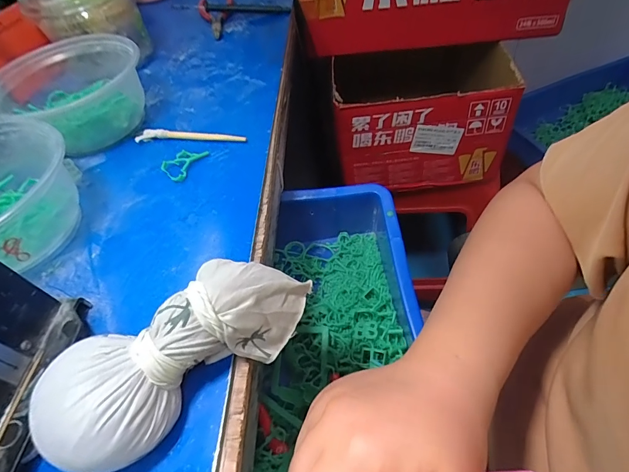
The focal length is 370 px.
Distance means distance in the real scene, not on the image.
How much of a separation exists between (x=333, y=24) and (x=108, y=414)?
22.77 inches

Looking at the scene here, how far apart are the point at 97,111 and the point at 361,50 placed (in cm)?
41.0

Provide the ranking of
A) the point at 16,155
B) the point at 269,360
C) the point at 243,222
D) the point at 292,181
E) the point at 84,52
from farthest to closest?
the point at 292,181 → the point at 84,52 → the point at 16,155 → the point at 243,222 → the point at 269,360

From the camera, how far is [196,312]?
0.201 metres

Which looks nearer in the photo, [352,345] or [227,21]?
[352,345]

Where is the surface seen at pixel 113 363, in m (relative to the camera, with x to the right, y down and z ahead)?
(-0.095, 0.061, 0.188)

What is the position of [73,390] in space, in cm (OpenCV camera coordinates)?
(-10.6, 6.9, 17.6)

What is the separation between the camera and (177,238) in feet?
0.948

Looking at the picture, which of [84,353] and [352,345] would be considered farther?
[352,345]

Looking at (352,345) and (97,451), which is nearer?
(97,451)

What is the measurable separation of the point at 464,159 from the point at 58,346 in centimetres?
56.5

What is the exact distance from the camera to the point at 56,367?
0.608 ft

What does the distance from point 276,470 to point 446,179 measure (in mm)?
508

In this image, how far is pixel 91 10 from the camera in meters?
0.416

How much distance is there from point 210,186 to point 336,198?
0.131 meters

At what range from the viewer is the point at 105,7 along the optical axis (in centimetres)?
41.5

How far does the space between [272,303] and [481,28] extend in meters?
0.559

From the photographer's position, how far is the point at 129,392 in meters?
0.184

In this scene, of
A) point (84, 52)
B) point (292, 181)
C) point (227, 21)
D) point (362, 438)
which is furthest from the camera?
point (292, 181)

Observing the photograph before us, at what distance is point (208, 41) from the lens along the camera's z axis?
48.4 centimetres

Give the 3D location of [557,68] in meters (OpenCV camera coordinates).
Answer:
(0.554, -0.381, 0.796)

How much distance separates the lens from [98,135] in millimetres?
358

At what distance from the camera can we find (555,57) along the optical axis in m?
0.751
